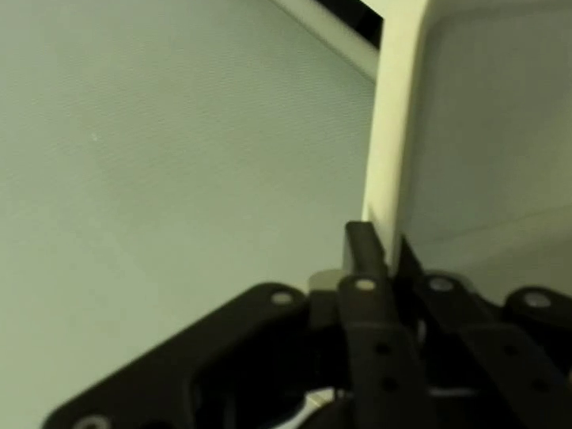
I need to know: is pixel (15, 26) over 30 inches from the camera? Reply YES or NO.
NO.

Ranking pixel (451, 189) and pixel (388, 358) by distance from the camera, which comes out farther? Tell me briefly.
pixel (451, 189)

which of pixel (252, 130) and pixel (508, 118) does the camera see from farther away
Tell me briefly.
Probably pixel (252, 130).

